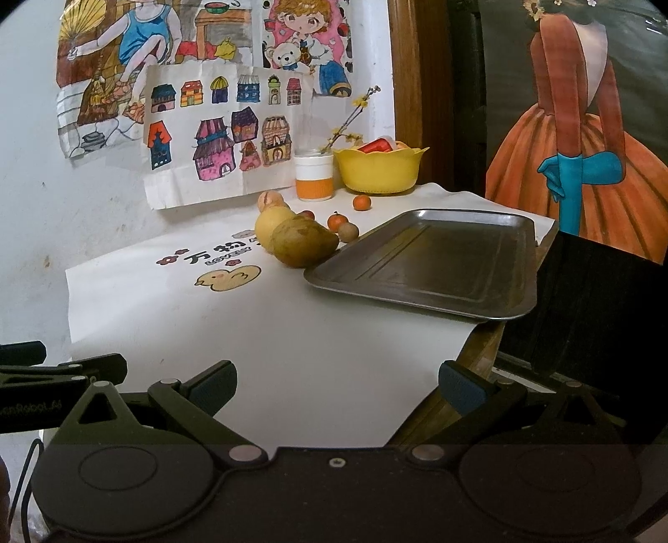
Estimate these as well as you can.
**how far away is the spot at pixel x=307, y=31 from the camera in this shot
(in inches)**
20.2 inches

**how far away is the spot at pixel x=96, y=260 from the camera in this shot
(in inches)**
15.0 inches

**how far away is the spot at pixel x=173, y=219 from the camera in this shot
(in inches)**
18.8 inches

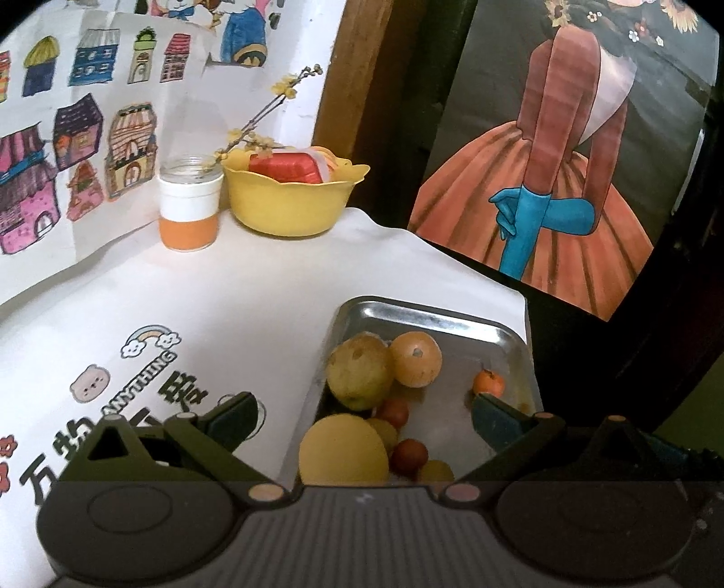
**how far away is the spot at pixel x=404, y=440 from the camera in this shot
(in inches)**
8.7 inches

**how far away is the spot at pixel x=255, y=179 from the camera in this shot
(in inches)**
13.9 inches

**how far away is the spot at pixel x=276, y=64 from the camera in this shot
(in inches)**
16.3 inches

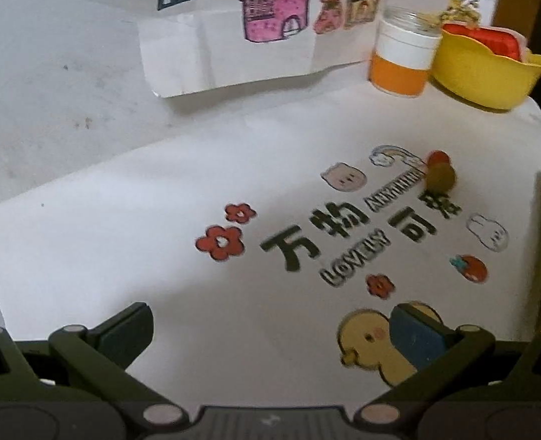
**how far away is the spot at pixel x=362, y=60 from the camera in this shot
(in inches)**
17.5 inches

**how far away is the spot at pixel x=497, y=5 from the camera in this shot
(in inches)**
18.9 inches

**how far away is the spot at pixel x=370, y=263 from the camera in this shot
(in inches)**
9.3 inches

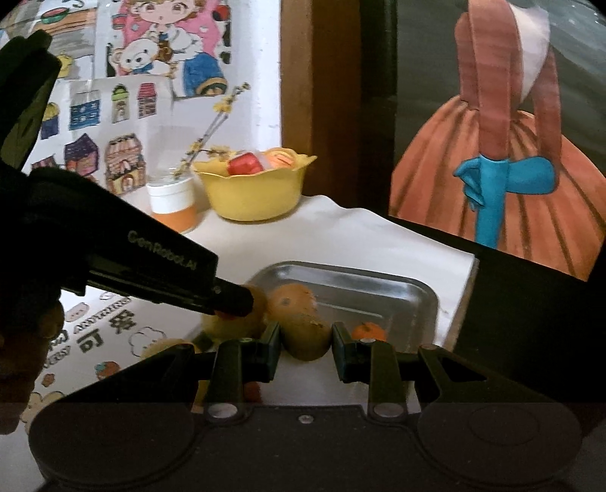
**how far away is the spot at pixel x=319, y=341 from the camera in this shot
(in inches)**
5.0 inches

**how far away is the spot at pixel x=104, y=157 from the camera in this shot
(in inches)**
13.3 inches

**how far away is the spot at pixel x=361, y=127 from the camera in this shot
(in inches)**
26.0 inches

